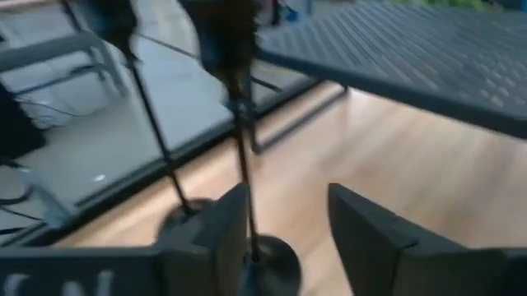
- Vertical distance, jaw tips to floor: 129 millimeters
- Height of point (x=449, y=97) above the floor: 135 millimeters
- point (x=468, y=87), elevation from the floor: 135 millimeters
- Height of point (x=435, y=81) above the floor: 135 millimeters
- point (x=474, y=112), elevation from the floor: 132 millimeters
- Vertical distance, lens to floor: 215 millimeters
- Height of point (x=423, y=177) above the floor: 0 millimeters
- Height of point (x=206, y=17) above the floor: 194 millimeters
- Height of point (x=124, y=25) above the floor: 182 millimeters
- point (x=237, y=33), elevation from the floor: 188 millimeters
